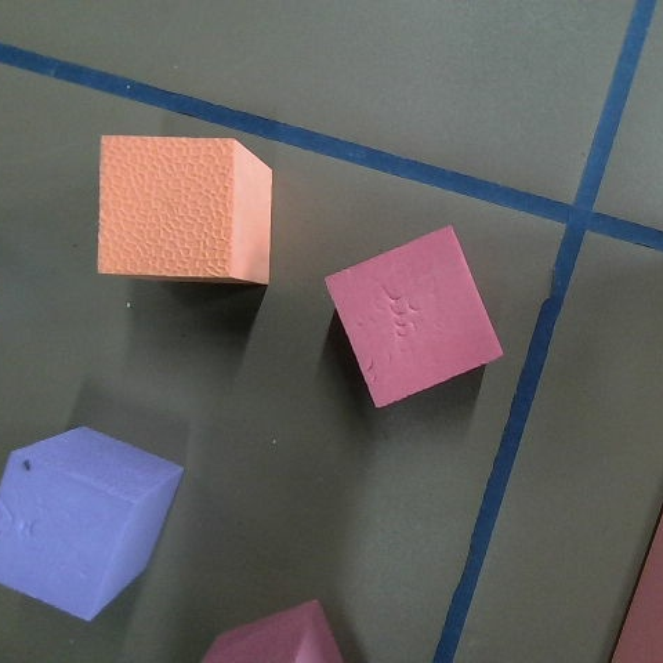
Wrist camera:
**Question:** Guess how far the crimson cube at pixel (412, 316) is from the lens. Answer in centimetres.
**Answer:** 27.6

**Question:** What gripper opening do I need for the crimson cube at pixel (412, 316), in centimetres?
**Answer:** 5.9

